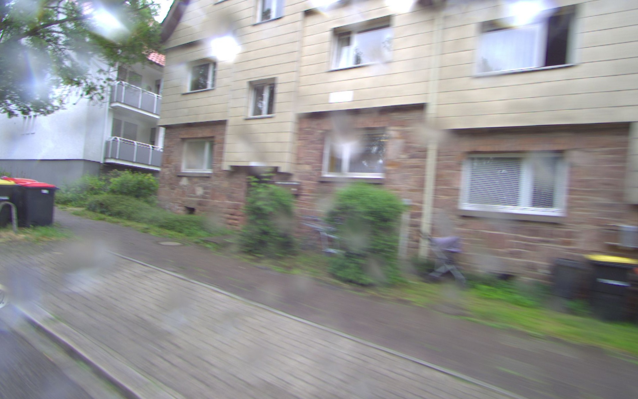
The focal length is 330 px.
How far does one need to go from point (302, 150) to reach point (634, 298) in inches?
294

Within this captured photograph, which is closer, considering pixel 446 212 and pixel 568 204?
pixel 568 204

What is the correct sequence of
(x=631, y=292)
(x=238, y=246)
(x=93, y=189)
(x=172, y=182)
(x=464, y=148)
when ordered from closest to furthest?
(x=631, y=292)
(x=464, y=148)
(x=238, y=246)
(x=172, y=182)
(x=93, y=189)

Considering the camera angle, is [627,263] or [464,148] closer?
[627,263]

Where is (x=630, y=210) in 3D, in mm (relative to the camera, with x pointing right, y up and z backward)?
(5340, -40, -5642)

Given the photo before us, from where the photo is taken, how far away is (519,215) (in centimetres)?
640

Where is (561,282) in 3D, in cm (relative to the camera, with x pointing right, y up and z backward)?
(417, -124, -568)

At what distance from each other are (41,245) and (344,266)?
5940mm

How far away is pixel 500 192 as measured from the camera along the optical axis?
6938 mm

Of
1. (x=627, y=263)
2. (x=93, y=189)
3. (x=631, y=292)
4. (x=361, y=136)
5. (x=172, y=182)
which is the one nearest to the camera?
(x=627, y=263)

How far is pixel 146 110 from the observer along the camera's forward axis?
17.0 meters

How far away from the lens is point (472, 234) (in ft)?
22.5

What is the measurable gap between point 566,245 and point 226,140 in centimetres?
905

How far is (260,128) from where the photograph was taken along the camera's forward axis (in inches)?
378

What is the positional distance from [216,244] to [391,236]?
14.6 feet

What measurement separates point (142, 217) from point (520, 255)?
33.9ft

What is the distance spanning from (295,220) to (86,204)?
10747 millimetres

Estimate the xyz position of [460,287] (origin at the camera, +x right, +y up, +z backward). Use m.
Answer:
(2.63, -1.43, -6.15)

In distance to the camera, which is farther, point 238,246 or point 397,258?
point 238,246

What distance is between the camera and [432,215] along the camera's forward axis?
729cm

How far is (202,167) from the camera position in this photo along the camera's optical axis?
39.2ft

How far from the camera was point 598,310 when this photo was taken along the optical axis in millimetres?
5284

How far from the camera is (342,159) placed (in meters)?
8.94
